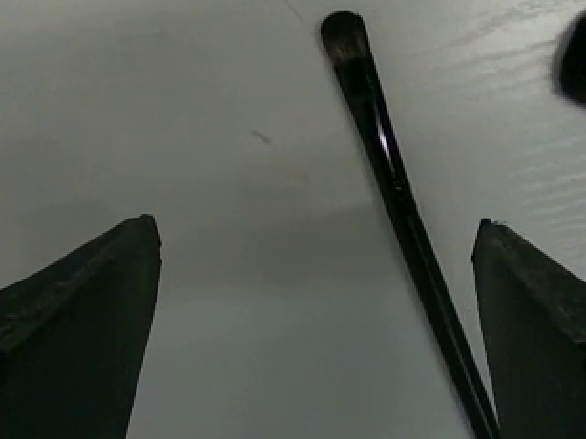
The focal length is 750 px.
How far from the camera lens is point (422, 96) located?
18.1cm

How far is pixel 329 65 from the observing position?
182 millimetres

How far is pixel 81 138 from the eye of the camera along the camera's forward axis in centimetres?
19.4

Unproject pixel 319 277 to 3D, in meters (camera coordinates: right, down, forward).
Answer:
(0.007, 0.014, 0.194)

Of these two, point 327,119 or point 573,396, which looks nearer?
point 573,396

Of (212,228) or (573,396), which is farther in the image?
(212,228)

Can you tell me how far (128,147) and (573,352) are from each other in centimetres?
13.5

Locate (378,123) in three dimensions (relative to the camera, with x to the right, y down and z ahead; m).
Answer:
(0.021, -0.024, 0.182)

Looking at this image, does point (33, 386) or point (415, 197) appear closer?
point (33, 386)

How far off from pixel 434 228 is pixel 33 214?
0.10 metres

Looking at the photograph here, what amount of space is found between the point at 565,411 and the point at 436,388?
0.358 feet

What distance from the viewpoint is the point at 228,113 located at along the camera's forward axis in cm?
18.8

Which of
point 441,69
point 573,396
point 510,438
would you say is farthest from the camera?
point 441,69

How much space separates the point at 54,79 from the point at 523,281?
133mm

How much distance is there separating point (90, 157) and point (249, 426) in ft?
0.27

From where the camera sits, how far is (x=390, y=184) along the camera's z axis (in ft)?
0.60

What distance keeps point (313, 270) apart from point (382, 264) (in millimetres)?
18

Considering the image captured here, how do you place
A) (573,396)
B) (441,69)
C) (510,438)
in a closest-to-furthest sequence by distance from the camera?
(573,396)
(510,438)
(441,69)

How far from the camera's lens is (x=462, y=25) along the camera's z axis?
17.6cm

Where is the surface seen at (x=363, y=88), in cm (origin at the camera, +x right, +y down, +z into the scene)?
(1.7, -3.2, 18.0)

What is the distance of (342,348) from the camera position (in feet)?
0.65

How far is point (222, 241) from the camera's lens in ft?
0.64

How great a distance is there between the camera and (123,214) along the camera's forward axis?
197 millimetres
